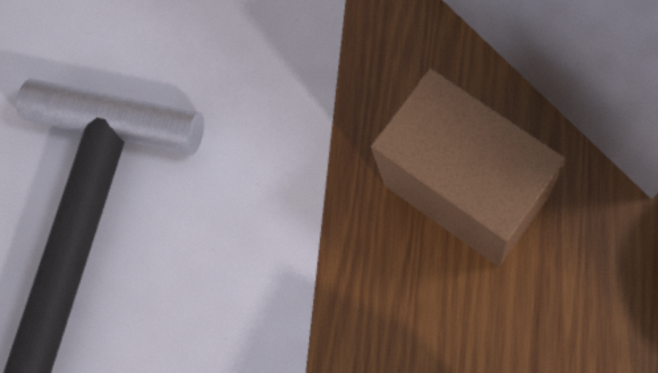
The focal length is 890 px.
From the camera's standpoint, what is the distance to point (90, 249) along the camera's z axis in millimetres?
544

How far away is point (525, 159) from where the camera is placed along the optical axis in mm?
435

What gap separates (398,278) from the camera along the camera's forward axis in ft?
1.714

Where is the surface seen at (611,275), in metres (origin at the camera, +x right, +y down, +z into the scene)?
(0.162, 0.051, 0.505)

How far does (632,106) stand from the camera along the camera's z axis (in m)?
0.434

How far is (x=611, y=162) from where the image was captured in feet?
1.705

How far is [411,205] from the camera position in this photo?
20.91 inches

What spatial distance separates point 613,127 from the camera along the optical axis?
476 millimetres

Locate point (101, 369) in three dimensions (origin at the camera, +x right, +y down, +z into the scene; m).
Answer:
(-0.131, 0.106, 0.536)

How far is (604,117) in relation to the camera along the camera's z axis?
476 millimetres

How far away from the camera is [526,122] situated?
532 millimetres

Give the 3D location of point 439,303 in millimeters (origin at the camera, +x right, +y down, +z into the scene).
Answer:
(64, 67, 516)
